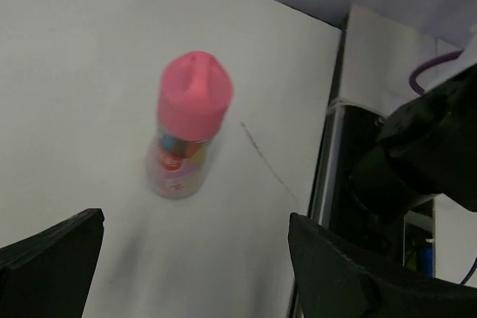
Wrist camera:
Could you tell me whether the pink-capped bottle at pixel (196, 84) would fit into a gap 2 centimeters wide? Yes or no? No.
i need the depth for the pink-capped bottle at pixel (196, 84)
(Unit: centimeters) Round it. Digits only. 18
